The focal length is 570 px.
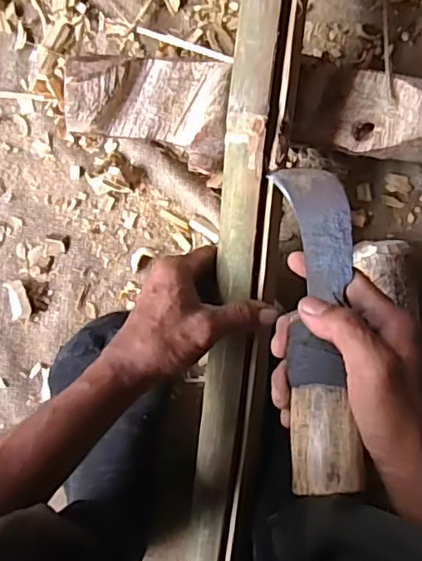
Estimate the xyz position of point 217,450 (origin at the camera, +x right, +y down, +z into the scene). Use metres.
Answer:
(0.006, 0.145, 0.495)

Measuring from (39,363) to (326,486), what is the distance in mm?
313

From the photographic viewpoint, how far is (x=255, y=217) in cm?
45.7

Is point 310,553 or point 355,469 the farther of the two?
point 310,553

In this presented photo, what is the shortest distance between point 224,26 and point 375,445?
1.278 ft

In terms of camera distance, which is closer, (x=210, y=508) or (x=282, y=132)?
(x=282, y=132)

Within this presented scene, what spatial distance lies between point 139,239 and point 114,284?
0.05 meters

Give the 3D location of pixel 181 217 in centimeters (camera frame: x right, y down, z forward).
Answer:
(-2.8, -6.0, 53.9)

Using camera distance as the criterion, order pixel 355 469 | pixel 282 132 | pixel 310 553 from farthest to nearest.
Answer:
pixel 282 132 > pixel 310 553 > pixel 355 469

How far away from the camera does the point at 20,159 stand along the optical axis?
1.744 feet

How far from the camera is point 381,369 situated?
331mm

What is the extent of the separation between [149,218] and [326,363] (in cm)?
24.8

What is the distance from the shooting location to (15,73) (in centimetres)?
52.2

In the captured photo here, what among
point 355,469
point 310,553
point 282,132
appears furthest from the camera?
point 282,132

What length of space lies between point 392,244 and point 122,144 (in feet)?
0.86

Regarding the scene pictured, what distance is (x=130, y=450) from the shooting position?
501 mm

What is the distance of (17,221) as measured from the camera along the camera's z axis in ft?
1.76

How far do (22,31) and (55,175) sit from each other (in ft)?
0.45

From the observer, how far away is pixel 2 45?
51.9 centimetres

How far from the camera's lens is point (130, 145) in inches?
20.75

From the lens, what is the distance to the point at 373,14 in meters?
0.52

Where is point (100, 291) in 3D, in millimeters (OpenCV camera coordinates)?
(-106, 10, 544)
